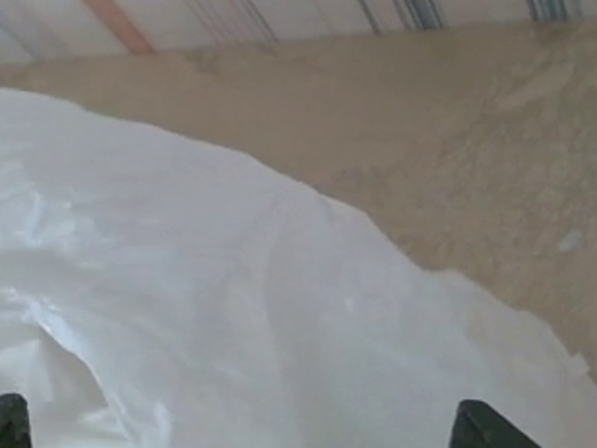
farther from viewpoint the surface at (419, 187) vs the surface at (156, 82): The surface at (156, 82)
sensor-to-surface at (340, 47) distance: 56.7 cm
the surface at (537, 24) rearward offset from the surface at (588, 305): 9.3 cm
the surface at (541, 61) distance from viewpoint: 48.4 cm
